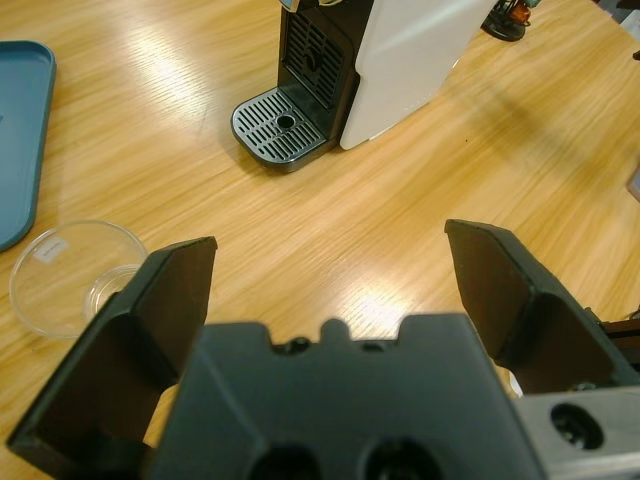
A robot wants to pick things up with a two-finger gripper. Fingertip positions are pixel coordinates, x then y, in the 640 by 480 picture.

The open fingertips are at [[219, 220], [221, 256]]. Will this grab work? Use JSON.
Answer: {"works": false, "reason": "misses"}

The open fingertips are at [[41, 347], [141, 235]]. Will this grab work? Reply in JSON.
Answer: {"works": true}

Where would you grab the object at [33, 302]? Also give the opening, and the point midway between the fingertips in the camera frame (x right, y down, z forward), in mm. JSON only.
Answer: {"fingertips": [[55, 223], [102, 276]], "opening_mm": 53, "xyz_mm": [-171, -7, 203]}

